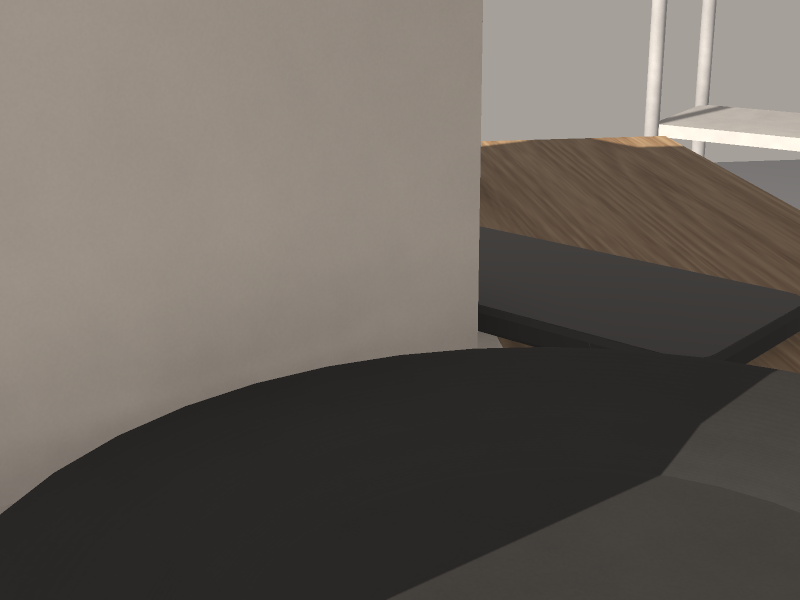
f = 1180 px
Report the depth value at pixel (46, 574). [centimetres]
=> Approximately 20.2 centimeters.
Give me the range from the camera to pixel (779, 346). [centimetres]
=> Approximately 34.0 centimeters.
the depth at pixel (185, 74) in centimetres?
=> Approximately 25.2 centimeters.
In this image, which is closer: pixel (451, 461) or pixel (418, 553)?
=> Pixel (418, 553).
